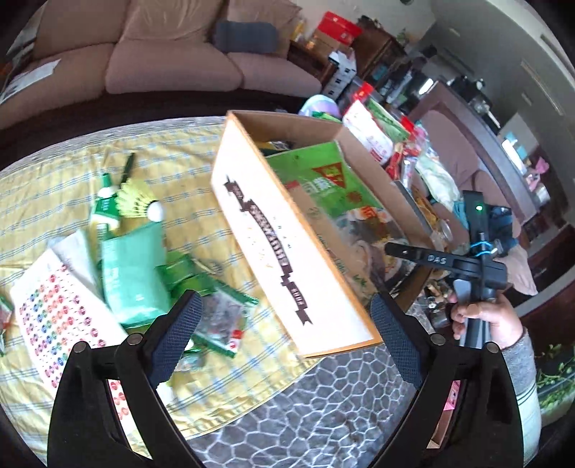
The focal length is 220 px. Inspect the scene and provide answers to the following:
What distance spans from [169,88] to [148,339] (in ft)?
3.179

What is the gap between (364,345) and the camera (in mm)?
196

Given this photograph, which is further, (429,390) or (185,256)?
(185,256)

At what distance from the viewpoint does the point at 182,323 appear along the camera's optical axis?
0.093m

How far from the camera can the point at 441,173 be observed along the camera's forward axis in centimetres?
120.3

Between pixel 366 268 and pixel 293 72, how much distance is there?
4.251 ft

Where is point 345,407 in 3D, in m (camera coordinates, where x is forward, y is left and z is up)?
(0.269, -0.098, -0.285)

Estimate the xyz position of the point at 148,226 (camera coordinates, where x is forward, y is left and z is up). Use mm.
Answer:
(243, 172, 7)

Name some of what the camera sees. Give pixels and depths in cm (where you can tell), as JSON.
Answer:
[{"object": "sticker sheet", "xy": [61, 320]}, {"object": "yellow checked cloth", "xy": [43, 202]}, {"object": "cardboard box", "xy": [288, 248], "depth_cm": 24.9}, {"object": "sofa", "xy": [173, 61], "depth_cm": 63.2}, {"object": "green pouch", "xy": [133, 274], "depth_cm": 20.8}, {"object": "shuttlecock", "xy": [140, 202], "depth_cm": 24.9}]

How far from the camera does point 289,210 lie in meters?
0.229

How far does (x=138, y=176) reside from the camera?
318mm

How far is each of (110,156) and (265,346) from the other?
0.421m

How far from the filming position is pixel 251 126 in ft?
1.040

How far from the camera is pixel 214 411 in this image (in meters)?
0.198

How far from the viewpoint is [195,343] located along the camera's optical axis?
224 millimetres

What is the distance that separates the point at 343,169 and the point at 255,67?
950mm

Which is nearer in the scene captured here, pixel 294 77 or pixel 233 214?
pixel 233 214
